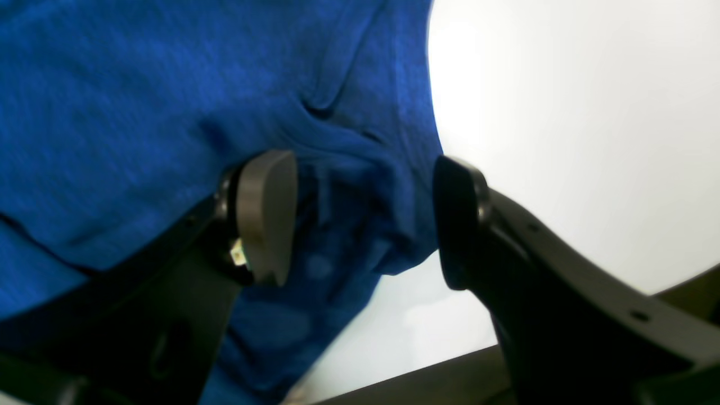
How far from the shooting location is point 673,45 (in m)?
0.193

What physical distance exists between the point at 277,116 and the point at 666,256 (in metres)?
0.310

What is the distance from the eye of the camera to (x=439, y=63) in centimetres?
17.2

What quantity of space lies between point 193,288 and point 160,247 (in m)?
0.012

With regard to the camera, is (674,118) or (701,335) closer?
(701,335)

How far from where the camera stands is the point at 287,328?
181 mm

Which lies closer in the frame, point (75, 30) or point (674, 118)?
point (75, 30)

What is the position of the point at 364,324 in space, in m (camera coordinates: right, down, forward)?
(0.003, 0.084, 0.212)

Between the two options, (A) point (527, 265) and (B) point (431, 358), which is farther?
(B) point (431, 358)

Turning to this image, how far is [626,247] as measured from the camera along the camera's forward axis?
232 mm

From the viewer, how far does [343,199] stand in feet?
0.544

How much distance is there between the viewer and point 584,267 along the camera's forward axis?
6.2cm

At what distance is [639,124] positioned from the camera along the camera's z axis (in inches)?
8.07

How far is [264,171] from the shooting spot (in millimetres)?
87

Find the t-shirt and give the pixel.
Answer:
(169,84)

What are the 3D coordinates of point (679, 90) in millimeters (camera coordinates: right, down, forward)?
(213, -75, 202)

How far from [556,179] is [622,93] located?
0.221 feet

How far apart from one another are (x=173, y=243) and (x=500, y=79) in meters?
0.187
